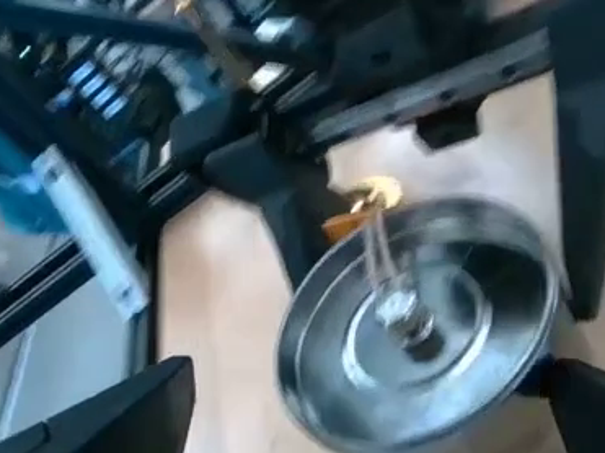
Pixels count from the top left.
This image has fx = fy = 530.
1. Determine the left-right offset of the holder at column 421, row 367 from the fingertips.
1.0 centimetres right.
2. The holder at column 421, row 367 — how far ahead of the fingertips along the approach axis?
Approx. 1.0 centimetres.
